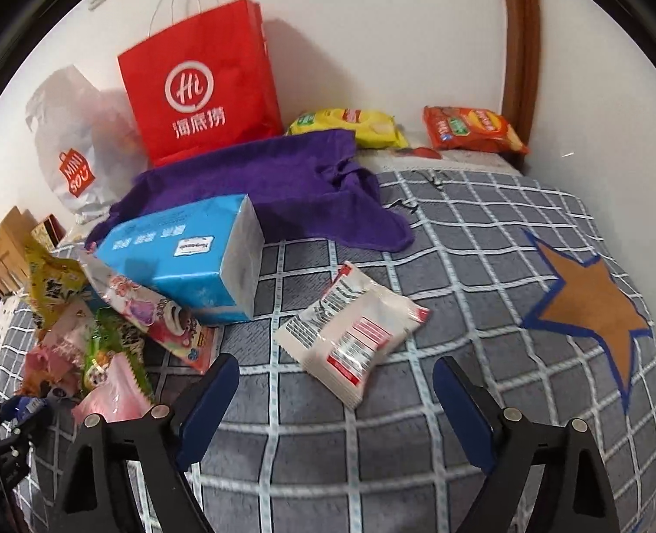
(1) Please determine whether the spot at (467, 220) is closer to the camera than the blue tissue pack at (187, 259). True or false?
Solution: False.
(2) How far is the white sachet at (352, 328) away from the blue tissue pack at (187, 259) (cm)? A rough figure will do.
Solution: 11 cm.
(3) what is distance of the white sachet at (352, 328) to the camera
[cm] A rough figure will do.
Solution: 15 cm.
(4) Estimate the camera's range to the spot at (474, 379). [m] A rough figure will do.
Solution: 0.13 m.
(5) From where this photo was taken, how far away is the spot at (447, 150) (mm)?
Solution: 385 mm.
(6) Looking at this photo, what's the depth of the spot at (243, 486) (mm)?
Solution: 94 mm.
